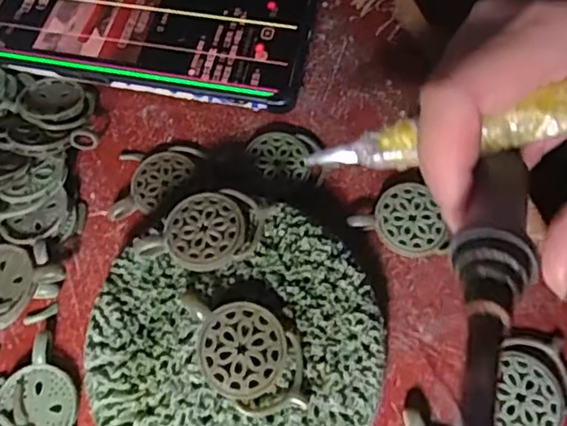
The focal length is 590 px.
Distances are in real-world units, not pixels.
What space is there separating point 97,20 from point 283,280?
0.160 m

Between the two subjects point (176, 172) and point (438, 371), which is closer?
point (438, 371)

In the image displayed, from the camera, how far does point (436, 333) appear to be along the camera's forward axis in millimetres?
236

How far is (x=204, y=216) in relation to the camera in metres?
0.223

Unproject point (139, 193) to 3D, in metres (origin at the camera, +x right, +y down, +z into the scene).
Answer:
(-0.061, -0.009, 0.252)

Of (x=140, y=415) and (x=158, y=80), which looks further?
(x=158, y=80)

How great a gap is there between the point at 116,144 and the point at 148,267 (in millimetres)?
70

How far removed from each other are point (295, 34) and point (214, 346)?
5.76 inches

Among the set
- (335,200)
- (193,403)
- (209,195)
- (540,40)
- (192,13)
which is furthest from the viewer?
(192,13)

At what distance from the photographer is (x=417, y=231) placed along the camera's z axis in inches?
9.60

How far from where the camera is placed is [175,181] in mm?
254

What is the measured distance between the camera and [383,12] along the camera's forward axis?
290 millimetres

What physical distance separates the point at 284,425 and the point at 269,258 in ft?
0.175

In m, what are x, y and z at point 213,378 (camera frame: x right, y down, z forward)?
(-0.023, 0.051, 0.201)

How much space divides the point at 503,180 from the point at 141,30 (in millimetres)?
176

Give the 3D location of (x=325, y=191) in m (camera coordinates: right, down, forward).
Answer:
(0.017, -0.010, 0.252)

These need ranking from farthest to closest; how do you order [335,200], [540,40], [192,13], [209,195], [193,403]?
[192,13] → [335,200] → [209,195] → [193,403] → [540,40]

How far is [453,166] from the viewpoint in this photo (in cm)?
19.3

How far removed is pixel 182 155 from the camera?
26.0cm

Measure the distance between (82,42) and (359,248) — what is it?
0.527 feet

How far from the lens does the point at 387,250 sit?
24.6 cm

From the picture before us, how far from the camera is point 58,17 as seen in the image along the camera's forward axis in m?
0.277

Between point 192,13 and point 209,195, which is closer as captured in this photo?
point 209,195
